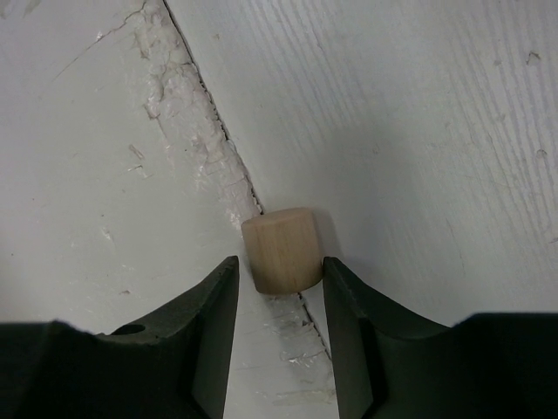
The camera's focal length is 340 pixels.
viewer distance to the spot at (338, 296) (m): 0.105
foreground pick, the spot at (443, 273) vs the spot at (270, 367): spot at (443, 273)
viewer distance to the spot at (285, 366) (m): 0.168
